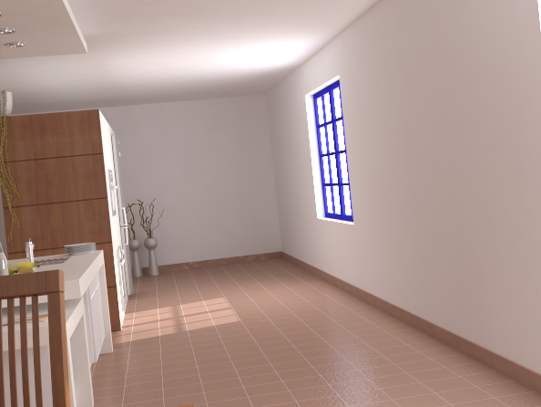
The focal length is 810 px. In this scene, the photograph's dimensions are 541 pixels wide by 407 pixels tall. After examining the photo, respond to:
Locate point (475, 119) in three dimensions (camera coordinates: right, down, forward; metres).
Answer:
(1.17, -0.48, 4.56)

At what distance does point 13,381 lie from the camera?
2035 millimetres

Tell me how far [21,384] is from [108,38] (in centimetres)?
327

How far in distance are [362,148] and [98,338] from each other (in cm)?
281

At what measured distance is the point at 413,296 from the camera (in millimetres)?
6068

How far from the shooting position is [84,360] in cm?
479

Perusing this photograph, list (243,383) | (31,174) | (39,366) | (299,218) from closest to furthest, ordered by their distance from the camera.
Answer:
(39,366) → (243,383) → (31,174) → (299,218)

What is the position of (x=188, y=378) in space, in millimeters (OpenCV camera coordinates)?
(-524, 1125, 5286)

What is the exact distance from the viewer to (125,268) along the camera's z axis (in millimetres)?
9348

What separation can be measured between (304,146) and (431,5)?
4703mm

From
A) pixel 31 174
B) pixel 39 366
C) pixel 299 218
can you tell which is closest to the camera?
pixel 39 366

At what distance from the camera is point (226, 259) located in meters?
12.2

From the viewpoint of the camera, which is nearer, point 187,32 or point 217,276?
point 187,32

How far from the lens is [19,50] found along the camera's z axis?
6.06 m

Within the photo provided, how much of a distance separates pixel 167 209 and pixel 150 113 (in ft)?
4.73

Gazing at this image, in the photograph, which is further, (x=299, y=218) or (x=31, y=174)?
(x=299, y=218)

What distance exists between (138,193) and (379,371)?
25.2 feet

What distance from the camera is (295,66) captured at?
9383 mm

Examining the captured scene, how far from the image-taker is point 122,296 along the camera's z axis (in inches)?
311

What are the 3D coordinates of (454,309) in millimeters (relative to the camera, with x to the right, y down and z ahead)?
(1199, 693, 5251)

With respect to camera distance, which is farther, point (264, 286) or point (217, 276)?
point (217, 276)

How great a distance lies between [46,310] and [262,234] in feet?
26.2

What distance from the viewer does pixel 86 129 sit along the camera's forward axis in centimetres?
730
